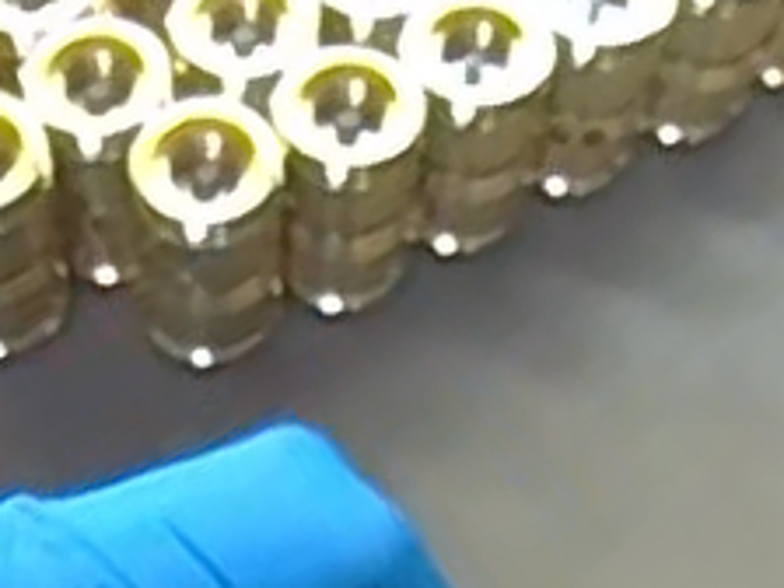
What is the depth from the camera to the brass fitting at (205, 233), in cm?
46.8
